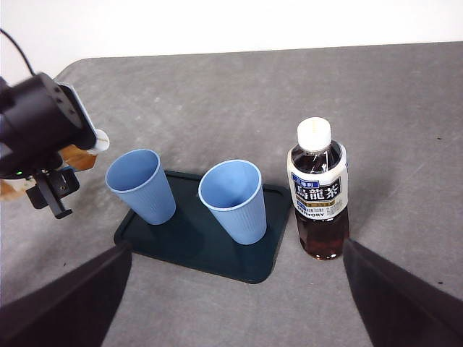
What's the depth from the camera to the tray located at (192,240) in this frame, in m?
0.497 m
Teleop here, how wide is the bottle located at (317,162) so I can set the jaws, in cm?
5.8 cm
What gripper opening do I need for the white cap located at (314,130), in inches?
1.2 in
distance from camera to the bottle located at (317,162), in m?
0.315 m
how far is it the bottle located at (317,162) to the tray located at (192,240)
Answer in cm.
25.9 cm
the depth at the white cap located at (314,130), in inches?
11.9 in
